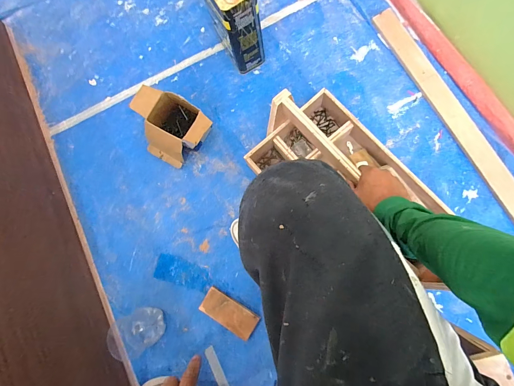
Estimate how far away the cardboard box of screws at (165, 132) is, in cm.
76.1
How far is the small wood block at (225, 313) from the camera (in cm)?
73.0
